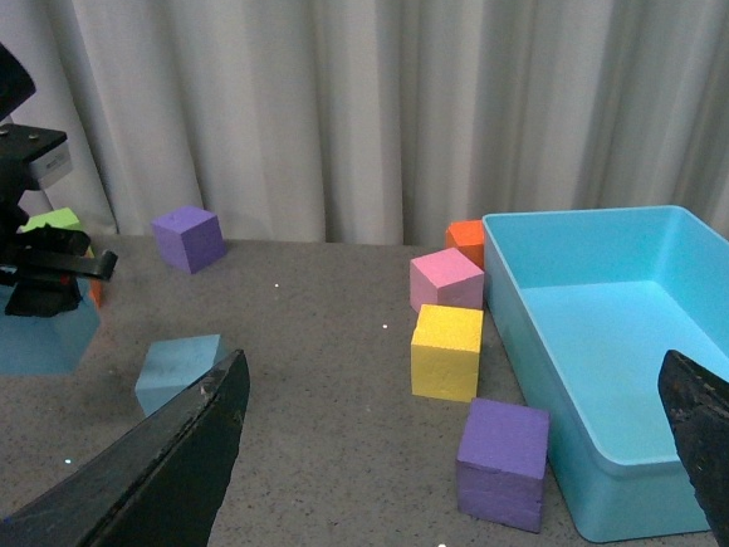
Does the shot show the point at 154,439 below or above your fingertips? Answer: below
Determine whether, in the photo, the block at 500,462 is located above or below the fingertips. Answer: below
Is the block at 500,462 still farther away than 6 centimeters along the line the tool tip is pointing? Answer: yep
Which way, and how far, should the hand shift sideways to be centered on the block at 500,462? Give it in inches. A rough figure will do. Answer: right by 2 inches
